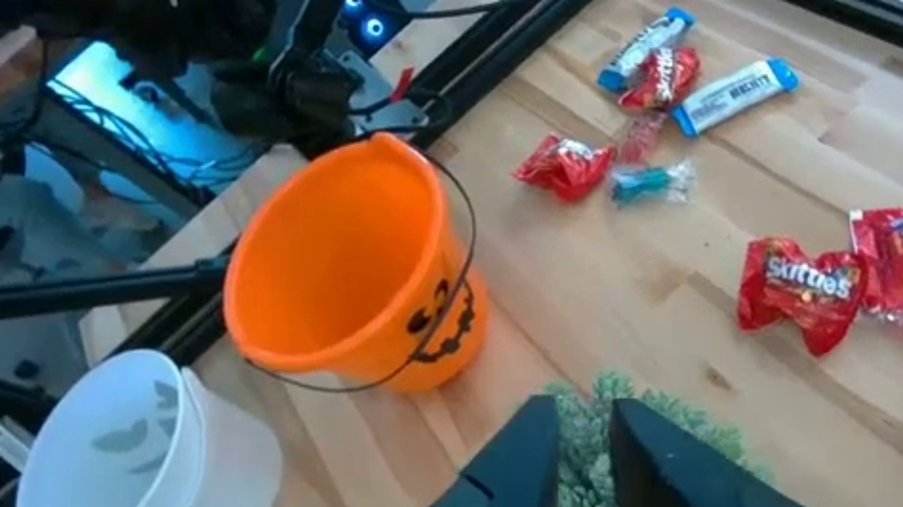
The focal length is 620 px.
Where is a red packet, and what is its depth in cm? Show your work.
Position in the image: (566, 168)
Edges: (553, 191), (574, 142)
Apparent span = √((574 - 553)² + (191 - 142)²) = 53 px
Real span ≈ 4.4 cm
Distance from the camera = focal length × real span / apparent span = 620 × 4.4 / 53 = 51.5 cm
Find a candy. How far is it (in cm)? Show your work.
Position in the image: (799, 288)
Edges: (742, 285), (855, 308)
Apparent span = √((855 - 742)² + (308 - 285)²) = 115 px
Real span ≈ 6.8 cm
Distance from the camera = focal length × real span / apparent span = 620 × 6.8 / 115 = 36.7 cm
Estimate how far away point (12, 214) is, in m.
1.539
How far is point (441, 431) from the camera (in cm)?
46.3
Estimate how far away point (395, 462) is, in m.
0.468
